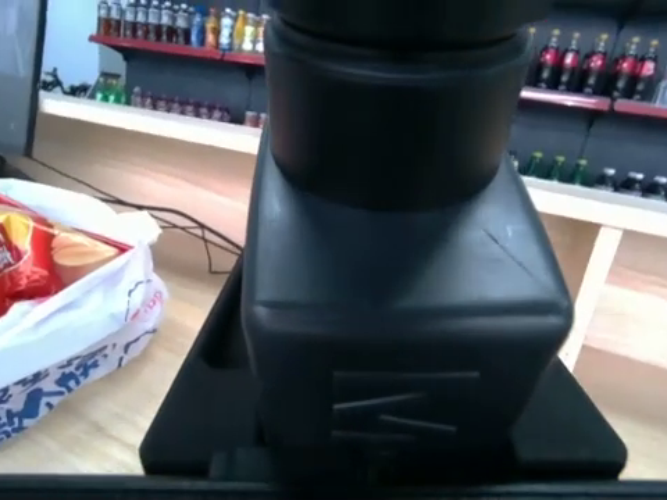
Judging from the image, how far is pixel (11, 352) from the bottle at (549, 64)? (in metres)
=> The straight-line distance between pixel (11, 352) and the bottle at (549, 64) is 1.798 metres.
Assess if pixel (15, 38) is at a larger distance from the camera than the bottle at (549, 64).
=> no
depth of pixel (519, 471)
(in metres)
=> From the lens, pixel (519, 471) is about 0.064 metres away.
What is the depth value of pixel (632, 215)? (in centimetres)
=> The z-distance from the camera to pixel (632, 215) is 39.0 centimetres.
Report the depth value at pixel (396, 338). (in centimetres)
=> The depth of pixel (396, 338) is 5.1 centimetres.
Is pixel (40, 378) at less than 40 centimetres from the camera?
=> yes
